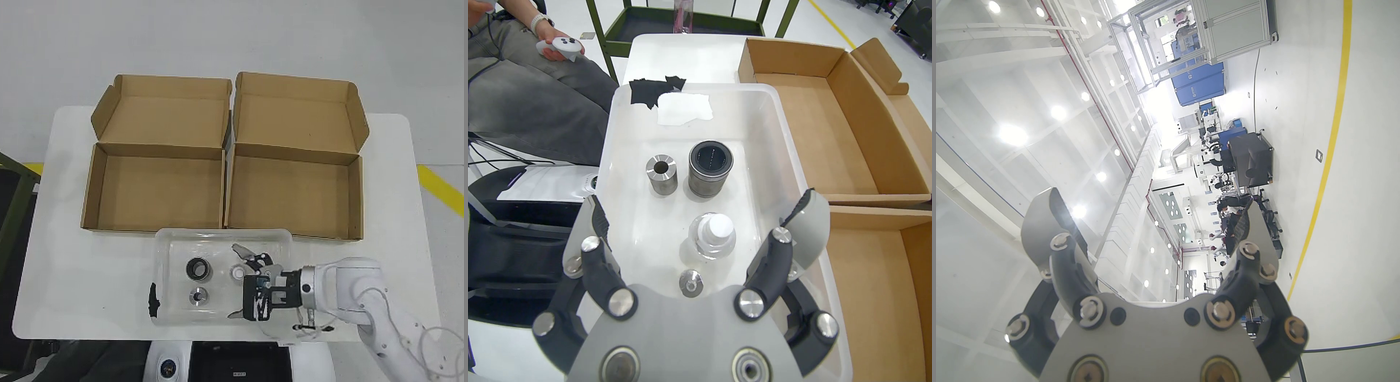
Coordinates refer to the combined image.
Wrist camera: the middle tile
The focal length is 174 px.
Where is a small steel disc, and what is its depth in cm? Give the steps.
Position in the image: (691, 281)
Opposite edges: (679, 286), (701, 280)
Size in the image = √((701 - 679)² + (286 - 280)²) = 23 px
Physical size ≈ 2.2 cm
Depth = focal length · physical size / size in the image = 174 · 2.2 / 23 = 16.6 cm
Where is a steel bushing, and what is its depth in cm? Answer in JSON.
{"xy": [662, 174], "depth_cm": 21.4}
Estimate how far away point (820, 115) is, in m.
0.324
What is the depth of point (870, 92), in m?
0.274
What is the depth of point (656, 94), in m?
0.218
